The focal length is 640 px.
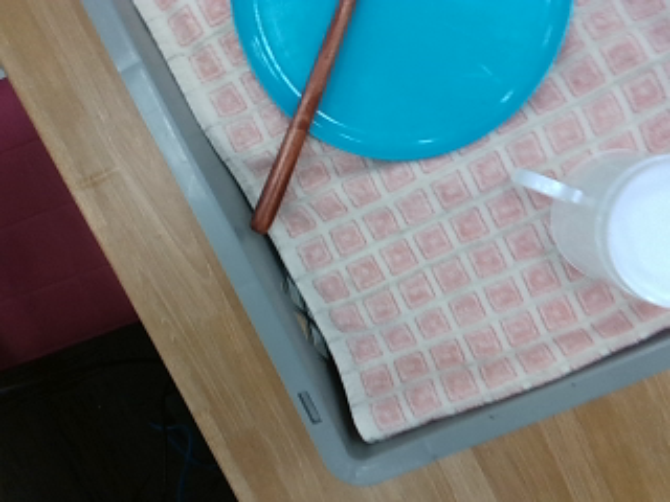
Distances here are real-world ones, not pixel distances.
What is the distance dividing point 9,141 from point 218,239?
25.33 inches

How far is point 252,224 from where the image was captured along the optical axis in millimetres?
359

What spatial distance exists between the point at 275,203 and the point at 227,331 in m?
0.16

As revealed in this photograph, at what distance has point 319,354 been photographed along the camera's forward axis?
0.39m

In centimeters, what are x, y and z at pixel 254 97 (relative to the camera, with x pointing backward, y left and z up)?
(-36.1, 5.1, 8.6)

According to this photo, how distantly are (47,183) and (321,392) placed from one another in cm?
64.8

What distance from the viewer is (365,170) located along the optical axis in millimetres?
361

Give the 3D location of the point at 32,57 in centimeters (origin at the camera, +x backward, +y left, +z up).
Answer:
(-44.7, 21.7, 13.3)

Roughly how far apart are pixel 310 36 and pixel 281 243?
0.387ft

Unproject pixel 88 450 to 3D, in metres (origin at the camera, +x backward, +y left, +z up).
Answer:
(-1.342, 0.534, -0.419)

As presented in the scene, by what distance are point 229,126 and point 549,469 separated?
0.35m

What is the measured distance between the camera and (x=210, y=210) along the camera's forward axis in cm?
34.4

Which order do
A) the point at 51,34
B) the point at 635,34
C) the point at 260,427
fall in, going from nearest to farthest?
the point at 635,34 < the point at 51,34 < the point at 260,427

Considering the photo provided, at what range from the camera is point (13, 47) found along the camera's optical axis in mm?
445

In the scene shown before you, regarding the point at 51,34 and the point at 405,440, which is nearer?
the point at 405,440

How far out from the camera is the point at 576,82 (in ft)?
1.13

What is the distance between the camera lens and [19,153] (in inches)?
33.61

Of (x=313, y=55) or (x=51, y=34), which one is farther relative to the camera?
(x=51, y=34)

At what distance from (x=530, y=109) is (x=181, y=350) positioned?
0.31 metres

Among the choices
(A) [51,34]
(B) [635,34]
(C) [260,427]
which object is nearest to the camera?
(B) [635,34]

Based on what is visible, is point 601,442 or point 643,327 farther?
point 601,442

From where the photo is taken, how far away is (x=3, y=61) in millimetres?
448

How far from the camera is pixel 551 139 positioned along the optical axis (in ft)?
1.14
